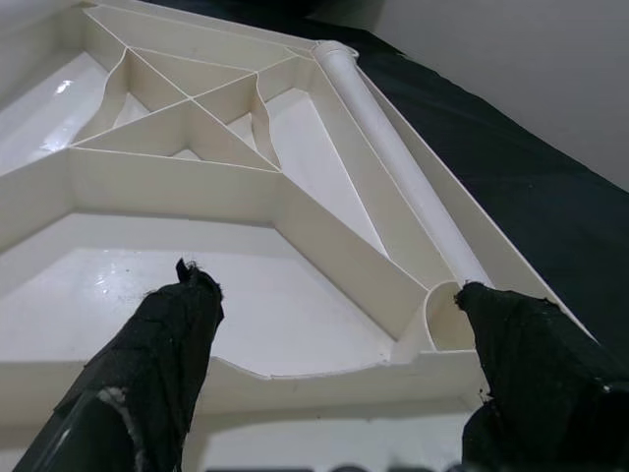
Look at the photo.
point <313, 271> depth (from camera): 7.9 inches
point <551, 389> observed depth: 2.7 inches
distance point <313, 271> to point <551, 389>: 5.5 inches
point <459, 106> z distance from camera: 19.9 inches
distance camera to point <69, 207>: 7.3 inches
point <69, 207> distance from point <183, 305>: 5.5 inches
